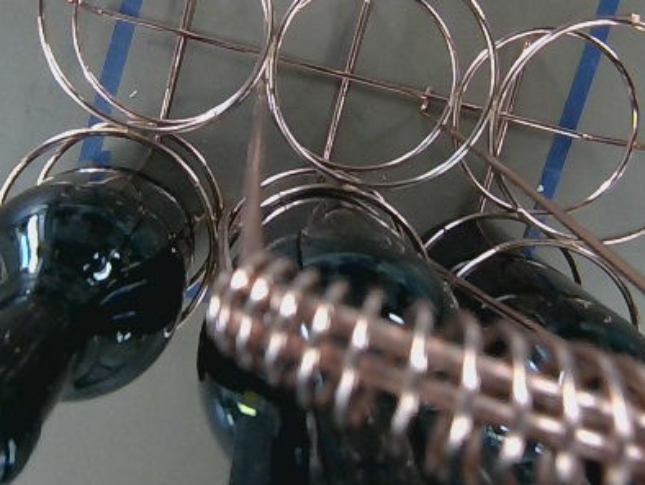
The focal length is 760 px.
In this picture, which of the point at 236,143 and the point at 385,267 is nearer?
the point at 385,267

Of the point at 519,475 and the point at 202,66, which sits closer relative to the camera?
the point at 519,475

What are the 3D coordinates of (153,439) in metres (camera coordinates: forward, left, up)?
(0.426, 0.094, -0.109)

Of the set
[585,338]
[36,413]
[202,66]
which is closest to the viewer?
[36,413]

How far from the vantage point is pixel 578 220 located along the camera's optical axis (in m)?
0.41

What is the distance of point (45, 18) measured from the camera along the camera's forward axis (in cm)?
37.2

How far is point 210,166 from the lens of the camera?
0.39m

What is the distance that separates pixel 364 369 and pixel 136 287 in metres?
0.15

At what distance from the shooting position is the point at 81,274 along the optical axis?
0.22 m

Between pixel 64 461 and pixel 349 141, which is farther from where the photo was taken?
pixel 64 461

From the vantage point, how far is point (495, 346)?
0.809ft

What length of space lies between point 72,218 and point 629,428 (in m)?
0.18

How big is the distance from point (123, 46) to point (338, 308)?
31.8cm

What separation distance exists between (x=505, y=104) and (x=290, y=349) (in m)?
0.33

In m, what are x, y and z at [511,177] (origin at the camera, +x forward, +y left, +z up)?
(0.399, -0.099, 0.034)

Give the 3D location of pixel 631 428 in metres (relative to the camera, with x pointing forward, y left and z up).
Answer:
(0.097, -0.038, -0.023)

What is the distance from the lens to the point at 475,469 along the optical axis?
111mm

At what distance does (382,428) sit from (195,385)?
0.28m

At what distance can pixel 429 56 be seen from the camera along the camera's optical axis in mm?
389

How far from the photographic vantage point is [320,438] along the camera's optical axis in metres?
0.15

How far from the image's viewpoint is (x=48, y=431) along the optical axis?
0.42 m

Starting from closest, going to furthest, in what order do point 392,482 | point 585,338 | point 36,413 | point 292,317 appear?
1. point 292,317
2. point 392,482
3. point 36,413
4. point 585,338
